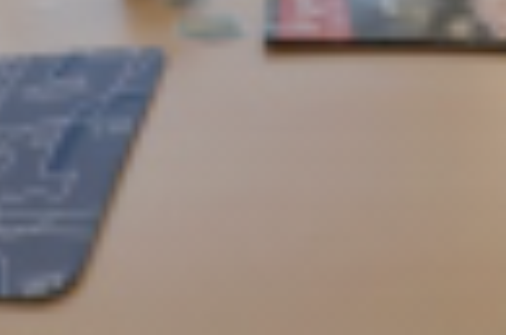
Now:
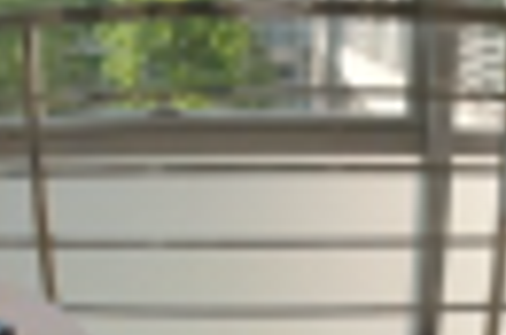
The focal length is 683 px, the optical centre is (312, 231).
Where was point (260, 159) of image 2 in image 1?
out of view
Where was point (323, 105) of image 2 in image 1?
out of view
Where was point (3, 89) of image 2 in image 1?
out of view
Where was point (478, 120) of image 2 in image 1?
out of view
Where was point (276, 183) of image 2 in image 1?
out of view
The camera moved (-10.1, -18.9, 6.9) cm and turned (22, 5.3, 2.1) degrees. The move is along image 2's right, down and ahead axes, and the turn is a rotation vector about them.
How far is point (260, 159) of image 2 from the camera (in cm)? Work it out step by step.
Same point in image 1: out of view, so can't triangulate
Depth by eye ≈ 187.2 cm
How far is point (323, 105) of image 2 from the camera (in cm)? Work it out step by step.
Same point in image 1: out of view, so can't triangulate
Depth by eye ≈ 189.0 cm
